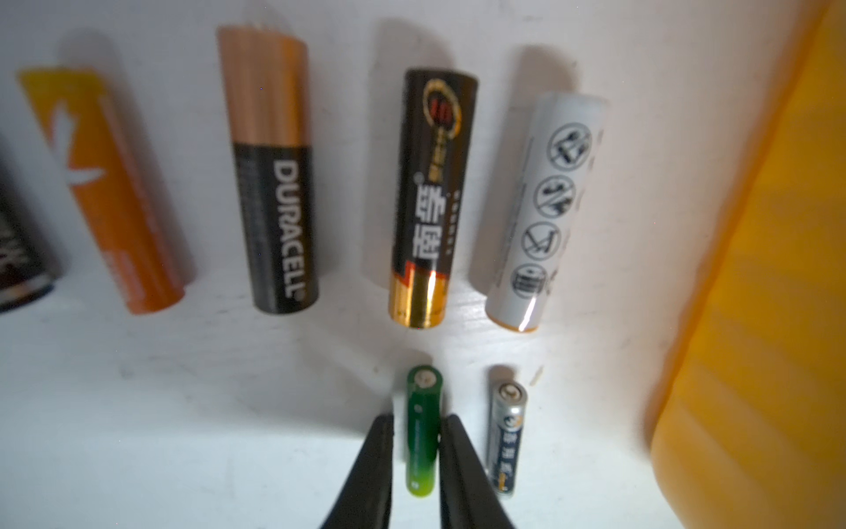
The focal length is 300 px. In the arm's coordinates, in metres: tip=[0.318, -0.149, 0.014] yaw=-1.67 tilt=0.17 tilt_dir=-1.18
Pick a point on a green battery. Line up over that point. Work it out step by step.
Green battery: pixel (424, 377)
Where the gripper would land: (419, 427)
Error right in the picture ~ 0.001 m
Error up in the picture ~ 0.022 m
Picture right, in the arm's axes = (cos(yaw), sin(yaw)) = (cos(-1.67), sin(-1.67)) = (-0.099, -0.995)
Picture up, in the arm's axes = (-sin(yaw), cos(yaw)) = (0.995, -0.099)
Move = error right * picture right + error up * picture up = 0.001 * (-0.099, -0.995) + 0.022 * (0.995, -0.099) = (0.022, -0.003) m
Target = tip + move = (0.318, -0.149) + (0.022, -0.003) = (0.340, -0.152) m
Distance to move = sqrt(0.022**2 + (-0.003)**2) = 0.022 m
Already lined up (within 0.02 m)? 0.022 >= 0.02, so no
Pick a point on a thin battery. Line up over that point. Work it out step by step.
Thin battery: pixel (262, 57)
Where the gripper would land: (419, 427)
Error right in the picture ~ -0.026 m
Error up in the picture ~ 0.093 m
Picture right, in the arm's axes = (cos(yaw), sin(yaw)) = (cos(-1.67), sin(-1.67)) = (-0.099, -0.995)
Picture up, in the arm's axes = (-sin(yaw), cos(yaw)) = (0.995, -0.099)
Move = error right * picture right + error up * picture up = -0.026 * (-0.099, -0.995) + 0.093 * (0.995, -0.099) = (0.095, 0.017) m
Target = tip + move = (0.318, -0.149) + (0.095, 0.017) = (0.413, -0.132) m
Distance to move = sqrt(0.095**2 + 0.017**2) = 0.097 m
Already lined up (within 0.02 m)? 0.097 >= 0.02, so no
